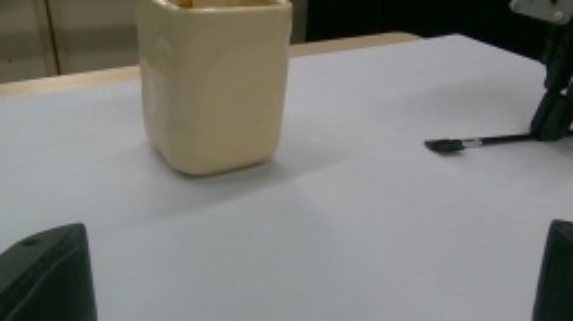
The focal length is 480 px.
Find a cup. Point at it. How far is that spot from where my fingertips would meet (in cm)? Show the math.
Where the fingertips would meet: at (310, 237), depth: about 11.2 cm
Cup: at (215, 43), depth: about 27.3 cm
Ahead = object depth - fingertip depth = 27.3 - 11.2 = 16.1 cm
Right of the fingertips: about -3.9 cm
Down from the fingertips: about -10.2 cm
Total distance = sqrt(ahead^2 + right^2 + down^2) = sqrt(16.1^2 + (-3.9)^2 + (-10.2)^2) = 19.5 cm
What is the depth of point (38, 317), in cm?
7.5
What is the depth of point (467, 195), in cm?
33.6
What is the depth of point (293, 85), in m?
0.49
